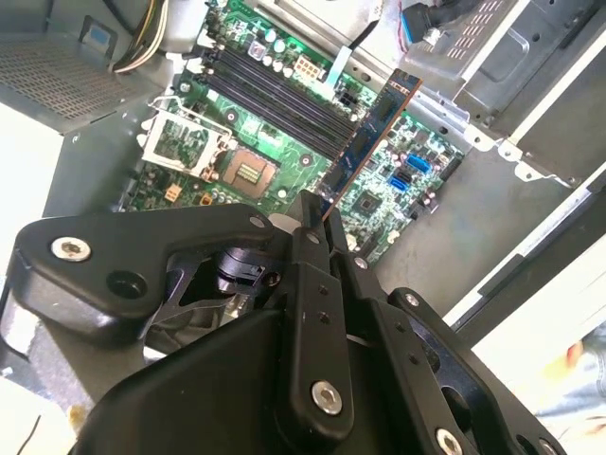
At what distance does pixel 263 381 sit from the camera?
6.9 centimetres

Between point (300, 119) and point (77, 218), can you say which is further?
point (300, 119)

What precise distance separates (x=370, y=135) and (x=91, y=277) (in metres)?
0.11

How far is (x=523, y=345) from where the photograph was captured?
0.60 metres

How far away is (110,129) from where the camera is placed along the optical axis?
24.4 centimetres

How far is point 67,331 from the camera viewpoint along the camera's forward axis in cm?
6.5

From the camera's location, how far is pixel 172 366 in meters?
0.06

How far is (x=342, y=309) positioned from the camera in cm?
8.9

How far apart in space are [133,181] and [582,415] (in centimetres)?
92.8

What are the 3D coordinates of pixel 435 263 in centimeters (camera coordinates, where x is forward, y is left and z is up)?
(30.6, -10.9, -3.0)

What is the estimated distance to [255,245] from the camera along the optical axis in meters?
0.11

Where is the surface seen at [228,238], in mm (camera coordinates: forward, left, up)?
(99, 19, -3)

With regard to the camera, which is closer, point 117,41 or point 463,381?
point 463,381

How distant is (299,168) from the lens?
1.121ft

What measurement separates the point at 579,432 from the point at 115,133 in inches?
39.48

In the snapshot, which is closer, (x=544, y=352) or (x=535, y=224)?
(x=535, y=224)

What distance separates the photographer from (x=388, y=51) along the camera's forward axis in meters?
0.31

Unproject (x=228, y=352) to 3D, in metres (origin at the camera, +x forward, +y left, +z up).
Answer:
(0.071, 0.014, -0.024)

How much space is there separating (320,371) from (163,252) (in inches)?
1.63

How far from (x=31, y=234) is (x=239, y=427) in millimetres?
51

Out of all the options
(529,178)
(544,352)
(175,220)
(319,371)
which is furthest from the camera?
(544,352)

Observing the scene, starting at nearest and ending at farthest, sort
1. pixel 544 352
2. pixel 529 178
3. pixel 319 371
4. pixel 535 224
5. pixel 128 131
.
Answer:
pixel 319 371
pixel 529 178
pixel 535 224
pixel 128 131
pixel 544 352

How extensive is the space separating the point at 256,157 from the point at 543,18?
255 mm
